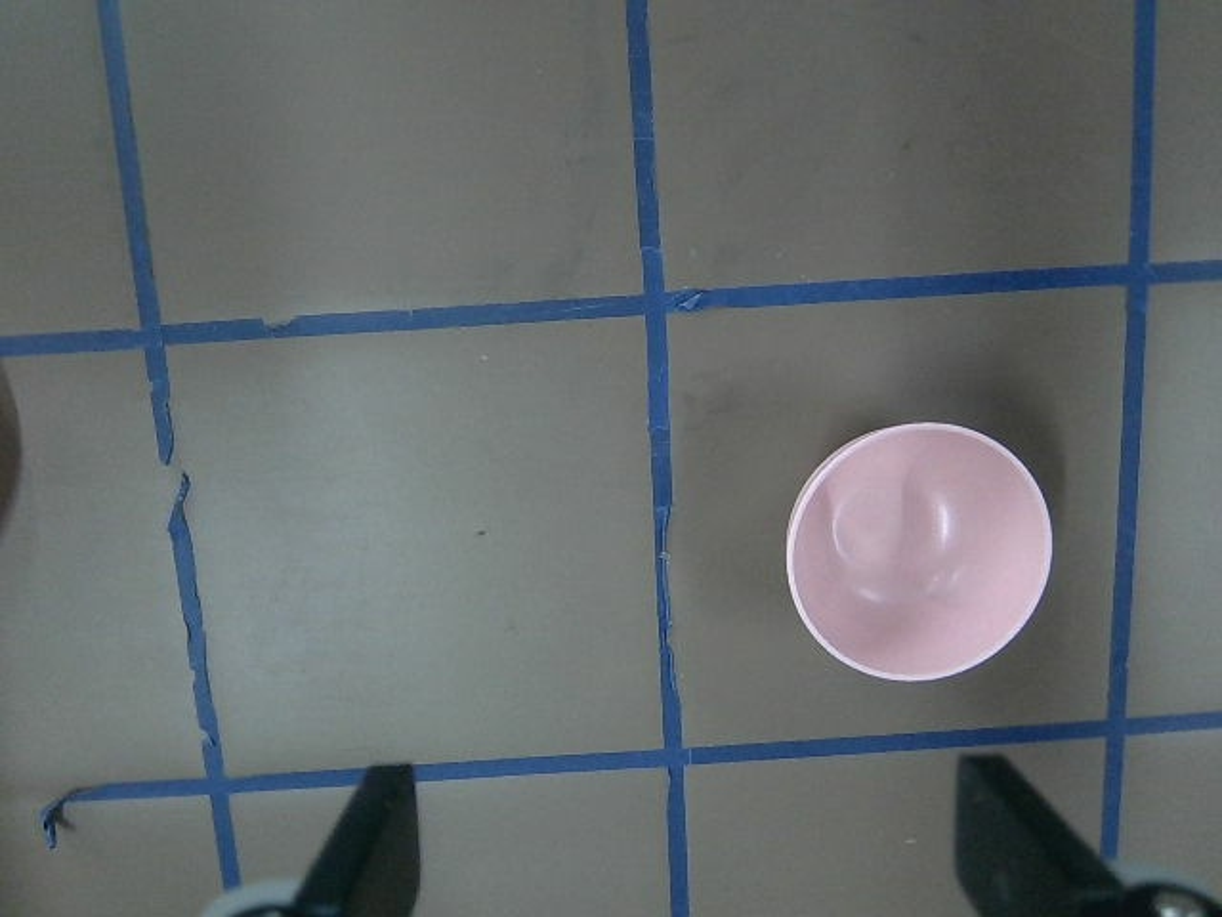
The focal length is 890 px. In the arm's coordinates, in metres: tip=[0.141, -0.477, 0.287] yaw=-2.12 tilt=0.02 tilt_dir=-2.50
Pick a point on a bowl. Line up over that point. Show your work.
Bowl: pixel (919, 545)
Going straight down, the gripper lands at: (632, 513)
Error right in the image ≈ 0.144 m
Error up in the image ≈ -0.020 m
Image right, in the arm's axes = (cos(yaw), sin(yaw)) = (cos(-2.12), sin(-2.12)) = (-0.522, -0.853)
Image up, in the arm's axes = (-sin(yaw), cos(yaw)) = (0.853, -0.522)
Move = error right × image right + error up × image up = 0.144 × (-0.522, -0.853) + (-0.020) × (0.853, -0.522) = (-0.092, -0.112) m
New position = tip + move = (0.141, -0.477) + (-0.092, -0.112) = (0.049, -0.589) m
Length of the move = √((-0.092)² + (-0.112)²) = 0.145 m
Lined up already (within 0.02 m)? 0.145 ≥ 0.02, so no
